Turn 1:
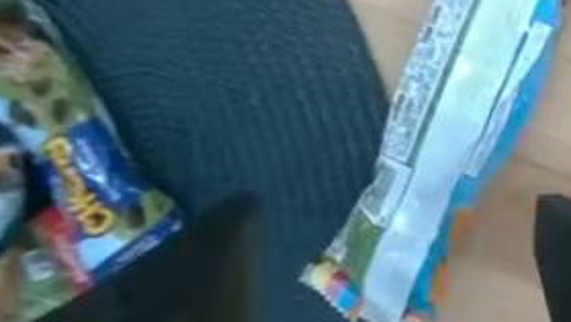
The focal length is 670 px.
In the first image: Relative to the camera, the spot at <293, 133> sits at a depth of 209mm.
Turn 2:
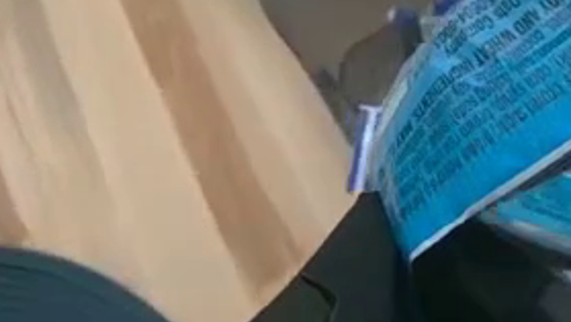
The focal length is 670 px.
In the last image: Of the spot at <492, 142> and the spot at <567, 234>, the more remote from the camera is the spot at <567, 234>.
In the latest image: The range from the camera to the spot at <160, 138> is 345mm.
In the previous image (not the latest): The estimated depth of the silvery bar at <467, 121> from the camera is 165mm.
